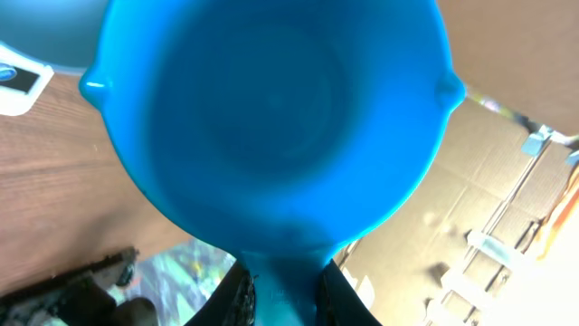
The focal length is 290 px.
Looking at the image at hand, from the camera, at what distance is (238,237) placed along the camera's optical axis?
8.1cm

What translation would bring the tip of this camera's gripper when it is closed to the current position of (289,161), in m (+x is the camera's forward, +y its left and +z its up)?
(0.017, 0.000, 0.035)

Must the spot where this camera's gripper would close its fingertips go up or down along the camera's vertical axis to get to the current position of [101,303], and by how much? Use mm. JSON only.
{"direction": "down", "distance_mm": 175}

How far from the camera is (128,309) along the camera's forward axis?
1.417 feet

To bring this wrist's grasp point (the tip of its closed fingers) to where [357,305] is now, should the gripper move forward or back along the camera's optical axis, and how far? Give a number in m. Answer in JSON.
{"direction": "back", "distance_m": 0.033}

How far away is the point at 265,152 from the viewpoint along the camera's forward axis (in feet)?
0.370

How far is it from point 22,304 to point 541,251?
1.085m

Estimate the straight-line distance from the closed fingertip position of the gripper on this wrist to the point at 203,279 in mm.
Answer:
1282

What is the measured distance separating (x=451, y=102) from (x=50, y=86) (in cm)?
36.7

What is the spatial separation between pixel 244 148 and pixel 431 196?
0.824 meters

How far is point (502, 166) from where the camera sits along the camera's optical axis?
2.583 feet

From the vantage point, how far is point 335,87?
4.33 inches

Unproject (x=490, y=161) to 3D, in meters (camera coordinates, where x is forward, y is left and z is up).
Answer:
(0.793, -0.544, 0.006)

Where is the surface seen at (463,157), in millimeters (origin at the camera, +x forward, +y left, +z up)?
(805, -477, 19)

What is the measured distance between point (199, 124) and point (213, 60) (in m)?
0.024

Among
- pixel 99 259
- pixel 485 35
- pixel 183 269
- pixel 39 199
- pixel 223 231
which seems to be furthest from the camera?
pixel 183 269

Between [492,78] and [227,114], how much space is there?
2.559ft

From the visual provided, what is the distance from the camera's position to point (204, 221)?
0.082 m

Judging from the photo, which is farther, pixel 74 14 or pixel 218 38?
pixel 74 14

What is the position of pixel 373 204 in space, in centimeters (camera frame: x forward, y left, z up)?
(8.6, -2.4, -1.2)

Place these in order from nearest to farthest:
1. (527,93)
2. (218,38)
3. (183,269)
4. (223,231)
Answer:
(223,231)
(218,38)
(527,93)
(183,269)

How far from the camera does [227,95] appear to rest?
11.0 cm

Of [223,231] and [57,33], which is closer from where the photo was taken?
[223,231]

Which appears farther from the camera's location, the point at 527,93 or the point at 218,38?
the point at 527,93

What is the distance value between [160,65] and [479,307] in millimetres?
982

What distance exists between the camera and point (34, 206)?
0.356 m

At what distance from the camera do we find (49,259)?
42.6 centimetres
